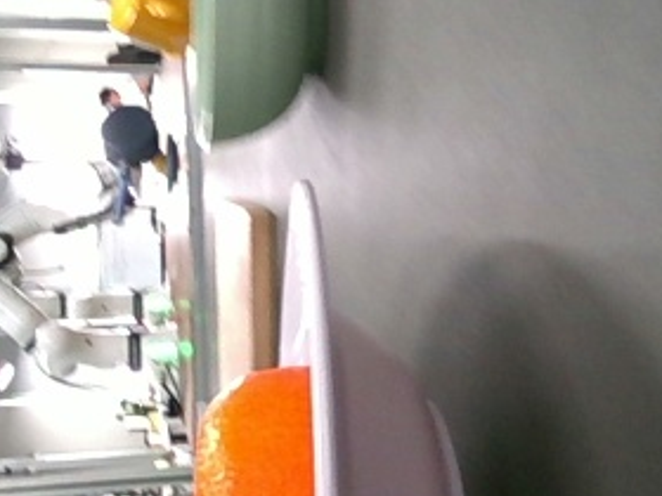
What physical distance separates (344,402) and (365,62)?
0.722 ft

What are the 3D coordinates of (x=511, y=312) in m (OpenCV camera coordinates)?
(0.044, 0.016, 0.221)

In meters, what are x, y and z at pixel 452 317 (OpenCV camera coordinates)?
(0.035, 0.020, 0.263)

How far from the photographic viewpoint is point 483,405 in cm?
23.8

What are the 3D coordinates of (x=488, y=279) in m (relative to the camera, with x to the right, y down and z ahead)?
(0.041, 0.008, 0.235)

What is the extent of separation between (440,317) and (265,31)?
0.688 ft

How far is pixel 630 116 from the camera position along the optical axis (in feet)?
0.546

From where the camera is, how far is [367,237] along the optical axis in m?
0.366

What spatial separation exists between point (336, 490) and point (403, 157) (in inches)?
6.88

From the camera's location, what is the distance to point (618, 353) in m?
0.170

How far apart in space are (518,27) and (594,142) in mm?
50

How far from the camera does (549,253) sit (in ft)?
0.655

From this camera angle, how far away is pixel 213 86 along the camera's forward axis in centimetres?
43.7

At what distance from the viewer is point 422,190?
292 millimetres

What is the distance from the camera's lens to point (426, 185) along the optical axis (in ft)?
0.950

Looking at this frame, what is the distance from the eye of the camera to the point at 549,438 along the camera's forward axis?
0.650 feet

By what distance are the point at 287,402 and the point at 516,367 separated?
56mm
